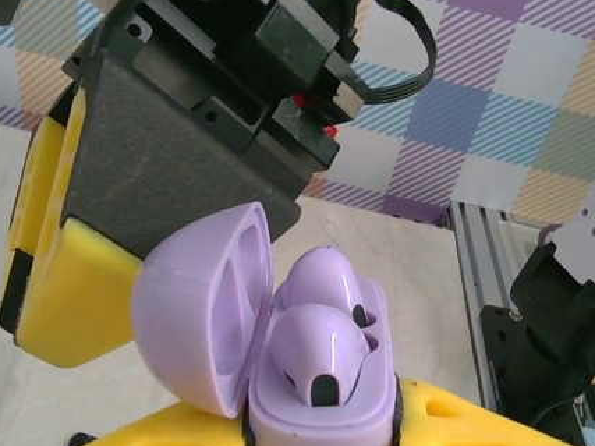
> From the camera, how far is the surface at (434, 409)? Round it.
Roughly 8 centimeters.
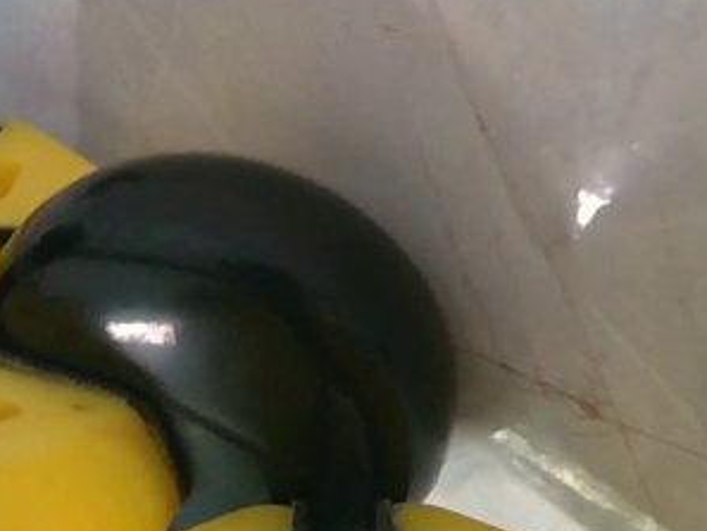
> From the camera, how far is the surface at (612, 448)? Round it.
Roughly 9 centimeters.
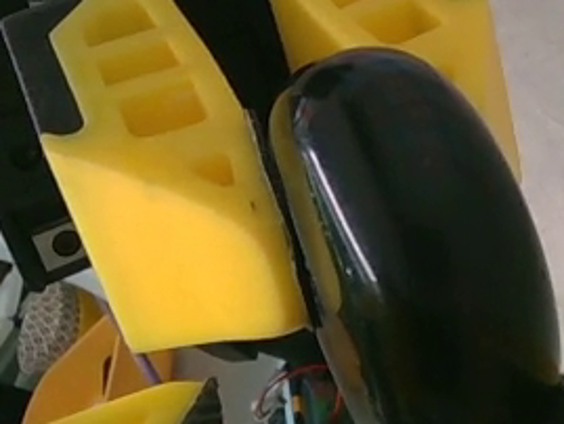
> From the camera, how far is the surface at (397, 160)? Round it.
Roughly 9 centimeters.
